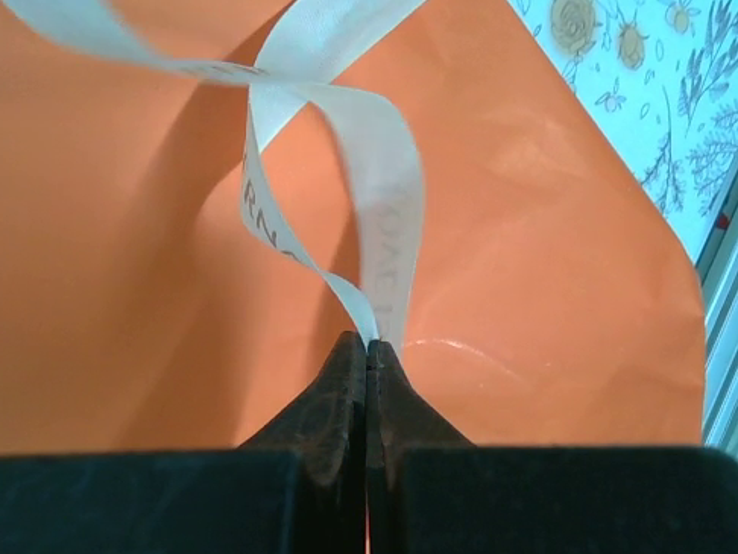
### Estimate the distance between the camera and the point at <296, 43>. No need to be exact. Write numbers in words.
seven inches

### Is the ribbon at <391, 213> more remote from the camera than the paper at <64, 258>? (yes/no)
yes

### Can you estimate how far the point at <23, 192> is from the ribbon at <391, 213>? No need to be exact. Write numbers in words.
four inches

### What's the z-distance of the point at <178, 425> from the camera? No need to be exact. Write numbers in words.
seven inches

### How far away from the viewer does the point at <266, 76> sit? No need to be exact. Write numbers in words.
seven inches

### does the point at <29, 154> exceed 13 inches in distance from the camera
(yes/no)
no

